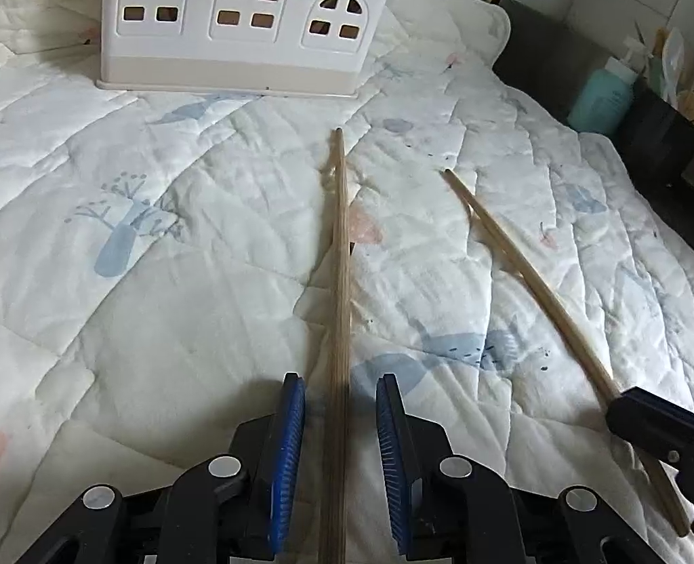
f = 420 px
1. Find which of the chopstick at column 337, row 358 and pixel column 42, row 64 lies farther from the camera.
That would be pixel column 42, row 64.
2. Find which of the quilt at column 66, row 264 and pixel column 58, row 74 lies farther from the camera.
That would be pixel column 58, row 74.
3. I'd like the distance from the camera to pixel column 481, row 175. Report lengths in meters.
Maybe 0.258 m.
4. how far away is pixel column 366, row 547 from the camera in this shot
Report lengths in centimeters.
That's 9.8 cm.
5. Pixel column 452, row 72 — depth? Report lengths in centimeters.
Maybe 42.7 cm.
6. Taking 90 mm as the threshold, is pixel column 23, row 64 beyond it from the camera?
yes
